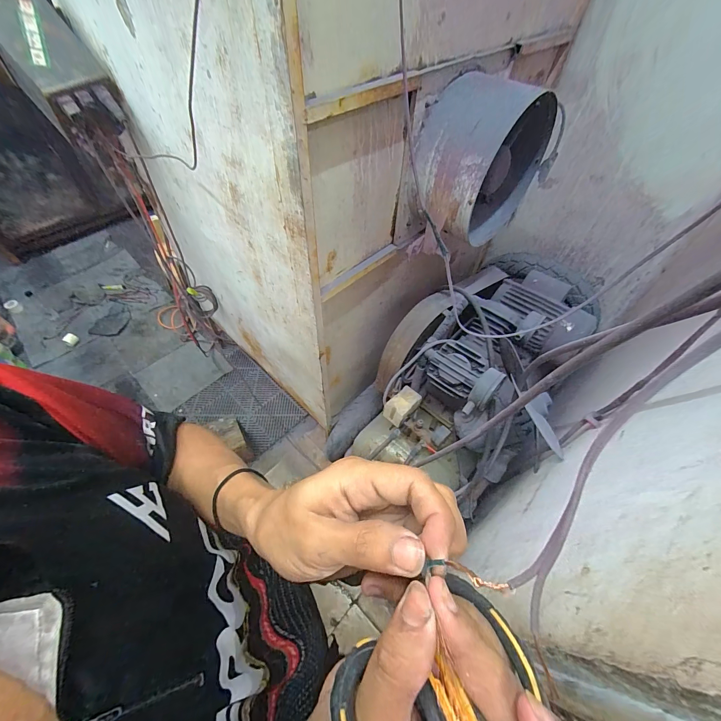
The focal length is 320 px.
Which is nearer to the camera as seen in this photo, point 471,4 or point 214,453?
point 214,453

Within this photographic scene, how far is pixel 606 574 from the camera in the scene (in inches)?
11.88

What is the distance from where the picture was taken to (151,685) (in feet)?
0.521

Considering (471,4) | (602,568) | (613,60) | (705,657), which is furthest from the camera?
(613,60)

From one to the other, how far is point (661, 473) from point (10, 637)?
19.19 inches

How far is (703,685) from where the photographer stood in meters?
0.171

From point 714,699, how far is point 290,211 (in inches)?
25.66

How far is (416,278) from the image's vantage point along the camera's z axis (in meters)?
1.001

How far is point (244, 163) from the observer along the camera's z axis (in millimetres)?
565

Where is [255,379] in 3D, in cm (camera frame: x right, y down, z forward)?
(-54.3, 9.8, 165.6)

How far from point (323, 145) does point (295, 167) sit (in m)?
0.064

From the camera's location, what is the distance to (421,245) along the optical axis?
0.783 meters

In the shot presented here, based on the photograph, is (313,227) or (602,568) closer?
(602,568)

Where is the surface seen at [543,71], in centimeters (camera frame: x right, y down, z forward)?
(48.2, -76.1, 84.7)

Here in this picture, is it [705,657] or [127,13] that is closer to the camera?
[705,657]

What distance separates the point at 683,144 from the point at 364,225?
95.2 cm

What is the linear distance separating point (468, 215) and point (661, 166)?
0.758m

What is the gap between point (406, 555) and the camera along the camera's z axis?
6.01 inches

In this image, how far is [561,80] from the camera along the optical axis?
0.883 m

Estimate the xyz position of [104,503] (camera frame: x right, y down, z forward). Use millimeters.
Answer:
(-153, 86, 192)

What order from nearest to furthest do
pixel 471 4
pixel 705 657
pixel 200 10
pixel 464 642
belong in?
pixel 464 642, pixel 705 657, pixel 200 10, pixel 471 4

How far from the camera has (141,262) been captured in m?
2.308

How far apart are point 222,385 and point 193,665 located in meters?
1.580
